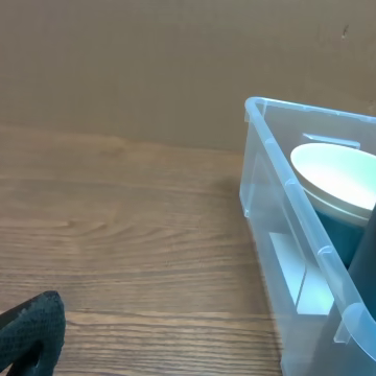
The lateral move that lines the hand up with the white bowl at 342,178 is 12.5 centimeters right.
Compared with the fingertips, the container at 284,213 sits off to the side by 4.4 centimeters right.
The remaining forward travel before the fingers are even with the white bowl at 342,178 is 28.7 centimeters.
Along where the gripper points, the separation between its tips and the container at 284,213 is 18.2 centimeters.
